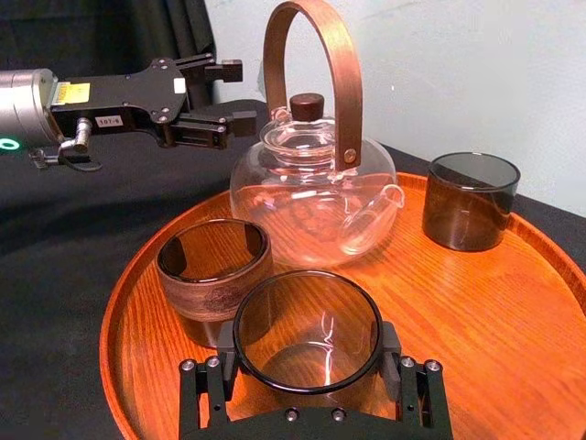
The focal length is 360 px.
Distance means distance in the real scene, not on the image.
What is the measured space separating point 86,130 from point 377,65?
0.403 m

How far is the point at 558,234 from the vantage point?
0.328 meters

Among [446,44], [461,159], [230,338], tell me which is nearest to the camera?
[230,338]

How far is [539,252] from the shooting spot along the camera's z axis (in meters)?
0.296

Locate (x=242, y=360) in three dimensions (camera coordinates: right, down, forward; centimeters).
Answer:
(-2.3, 6.0, 16.0)

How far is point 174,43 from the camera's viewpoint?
95.8cm

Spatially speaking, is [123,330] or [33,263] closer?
[123,330]

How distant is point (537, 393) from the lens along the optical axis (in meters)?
0.199

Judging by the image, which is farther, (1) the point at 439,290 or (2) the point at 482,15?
(2) the point at 482,15

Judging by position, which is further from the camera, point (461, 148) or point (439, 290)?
point (461, 148)

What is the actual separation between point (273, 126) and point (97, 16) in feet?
2.708

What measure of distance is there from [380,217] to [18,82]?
0.941 feet

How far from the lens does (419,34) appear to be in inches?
17.46

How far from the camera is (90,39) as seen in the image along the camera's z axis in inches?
33.79

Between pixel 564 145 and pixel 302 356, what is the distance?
340 mm

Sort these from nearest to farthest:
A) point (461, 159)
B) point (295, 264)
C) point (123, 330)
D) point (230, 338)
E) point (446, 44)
point (230, 338), point (123, 330), point (295, 264), point (461, 159), point (446, 44)

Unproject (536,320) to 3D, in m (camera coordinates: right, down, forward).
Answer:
(0.163, 0.064, 0.242)

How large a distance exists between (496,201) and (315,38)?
1.529 ft

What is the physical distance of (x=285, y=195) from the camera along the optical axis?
27.7 centimetres

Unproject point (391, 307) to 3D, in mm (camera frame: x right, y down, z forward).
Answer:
(70, 60, 263)

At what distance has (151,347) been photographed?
24.2 cm

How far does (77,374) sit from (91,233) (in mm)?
201

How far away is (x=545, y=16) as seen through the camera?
1.084 feet
